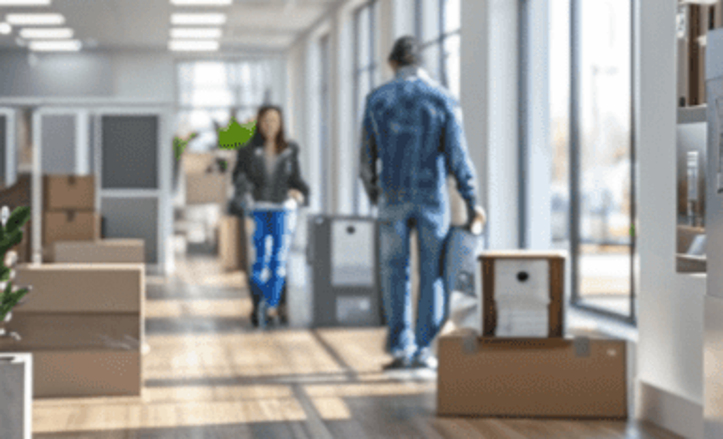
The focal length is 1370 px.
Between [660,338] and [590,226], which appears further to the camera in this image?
[590,226]

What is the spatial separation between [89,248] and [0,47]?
13194 millimetres

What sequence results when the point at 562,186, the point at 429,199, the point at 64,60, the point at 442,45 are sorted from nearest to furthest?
the point at 429,199 → the point at 562,186 → the point at 442,45 → the point at 64,60

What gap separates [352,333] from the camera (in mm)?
8988

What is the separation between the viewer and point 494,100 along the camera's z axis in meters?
9.08

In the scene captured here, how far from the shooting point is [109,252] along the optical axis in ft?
28.4

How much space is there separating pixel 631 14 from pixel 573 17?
1.11 m

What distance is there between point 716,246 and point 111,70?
753 inches

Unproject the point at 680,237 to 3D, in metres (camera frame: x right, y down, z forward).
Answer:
(0.95, 0.05, 4.31)

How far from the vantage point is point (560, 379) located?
226 inches

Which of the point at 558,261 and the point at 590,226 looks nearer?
the point at 558,261

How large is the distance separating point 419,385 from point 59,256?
2.77 meters

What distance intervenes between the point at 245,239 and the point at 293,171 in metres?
3.76

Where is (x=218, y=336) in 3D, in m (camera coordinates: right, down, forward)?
(-0.89, 0.73, 8.55)

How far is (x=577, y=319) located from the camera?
25.9 feet

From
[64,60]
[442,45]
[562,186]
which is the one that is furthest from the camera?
[64,60]

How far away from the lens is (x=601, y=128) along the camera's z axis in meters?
7.65

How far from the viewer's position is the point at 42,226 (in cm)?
1136

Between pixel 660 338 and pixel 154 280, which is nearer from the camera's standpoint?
pixel 660 338

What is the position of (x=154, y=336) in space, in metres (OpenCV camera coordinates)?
(-1.29, 0.74, 8.52)

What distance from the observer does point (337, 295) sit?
932 cm

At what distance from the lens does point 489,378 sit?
18.7ft

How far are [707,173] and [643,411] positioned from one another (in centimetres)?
243
